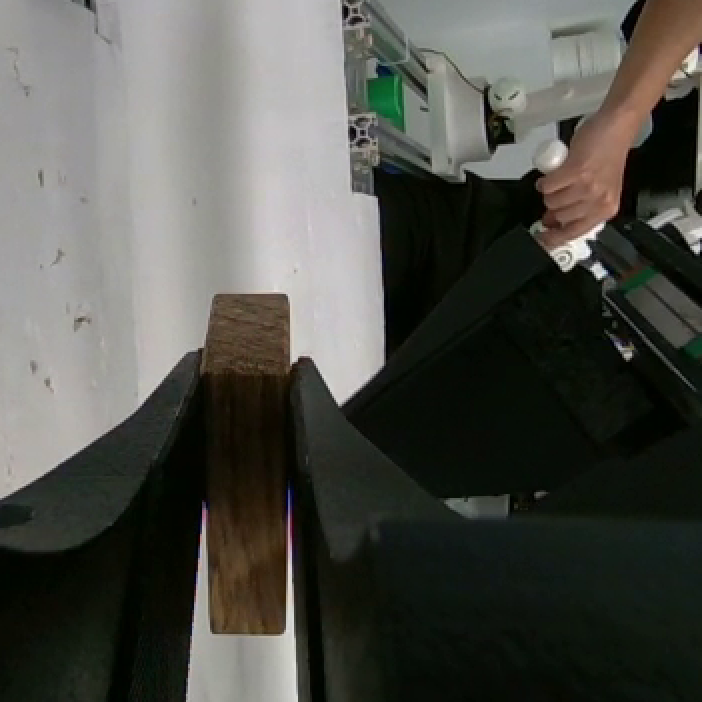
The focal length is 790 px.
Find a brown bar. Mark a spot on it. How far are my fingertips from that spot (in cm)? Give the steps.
Where the fingertips would meet: pixel (248, 368), depth ~ 14.9 cm
Brown bar: pixel (249, 335), depth ~ 13.6 cm
Forward = object depth - fingertip depth = 13.6 - 14.9 = -1.3 cm
Right of the fingertips ~ 0.1 cm
Down from the fingertips ~ -0.7 cm
Total distance = sqrt(forward**2 + right**2 + down**2) = sqrt((-1.3)**2 + 0.1**2 + (-0.7)**2) = 1.5 cm
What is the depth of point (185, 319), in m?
0.47
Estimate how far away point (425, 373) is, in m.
0.17
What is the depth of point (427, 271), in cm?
102.9
